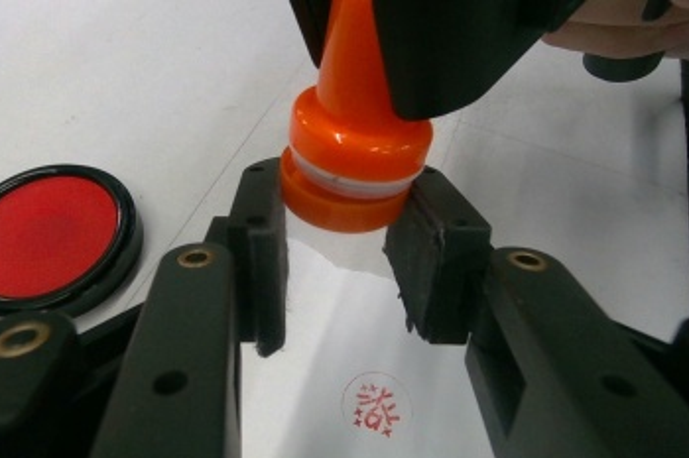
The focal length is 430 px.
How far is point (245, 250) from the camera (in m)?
0.08
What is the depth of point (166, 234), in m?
0.18
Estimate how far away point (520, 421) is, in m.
0.07
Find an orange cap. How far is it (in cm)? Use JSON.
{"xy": [353, 156], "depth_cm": 8.1}
